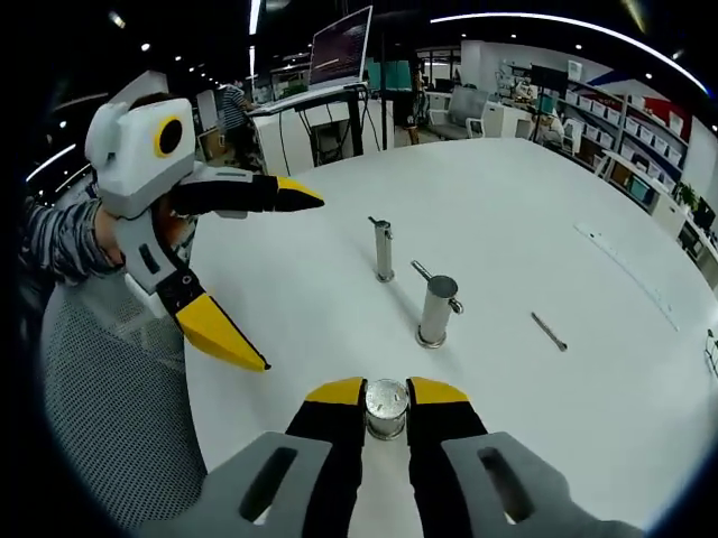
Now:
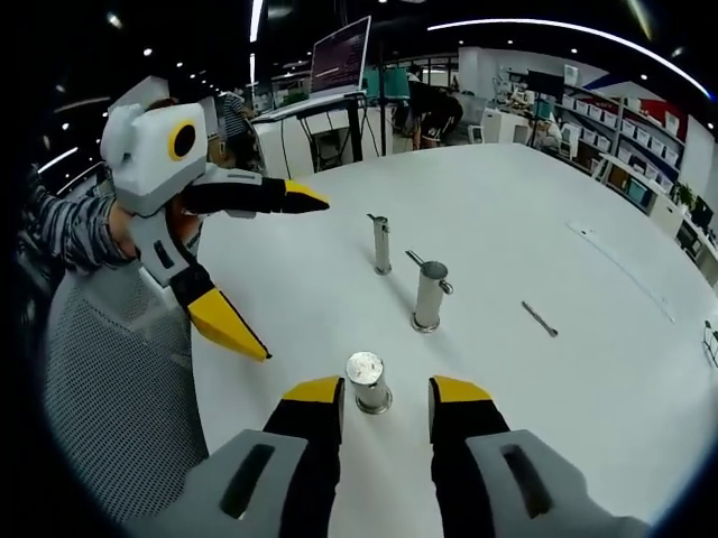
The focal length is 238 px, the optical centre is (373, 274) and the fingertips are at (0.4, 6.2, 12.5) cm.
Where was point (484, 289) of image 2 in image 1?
[491, 300]
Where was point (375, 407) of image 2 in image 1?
[387, 433]
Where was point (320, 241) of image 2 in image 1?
[319, 241]
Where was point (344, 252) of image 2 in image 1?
[344, 255]
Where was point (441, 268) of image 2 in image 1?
[450, 284]
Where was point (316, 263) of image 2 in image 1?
[314, 267]
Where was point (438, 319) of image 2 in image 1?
[444, 334]
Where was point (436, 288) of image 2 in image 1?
[445, 306]
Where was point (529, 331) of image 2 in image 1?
[538, 345]
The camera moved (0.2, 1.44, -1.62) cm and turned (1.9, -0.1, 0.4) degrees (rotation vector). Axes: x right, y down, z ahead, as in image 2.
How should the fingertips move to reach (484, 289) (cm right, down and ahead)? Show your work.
In image 1: (491, 300)
Lens distortion: too large to triangulate
Depth ≈ 22.7 cm
Right of the camera ≈ 11.4 cm
Down from the camera ≈ 1.5 cm
Offset = (right, down, depth) − fingertips = (11.4, 1.5, 22.7) − (0.4, 6.2, 12.5) = (11.0, -4.7, 10.2) cm
If I closed now, would that point be between the fingertips? no
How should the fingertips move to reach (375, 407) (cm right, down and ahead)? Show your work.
In image 1: (387, 433)
Lens distortion: too large to triangulate
Depth ≈ 14.7 cm
Right of the camera ≈ 0.1 cm
Down from the camera ≈ 9.2 cm
Offset = (right, down, depth) − fingertips = (0.1, 9.2, 14.7) − (0.4, 6.2, 12.5) = (-0.3, 3.0, 2.2) cm
If I closed now, would that point be between the fingertips? no
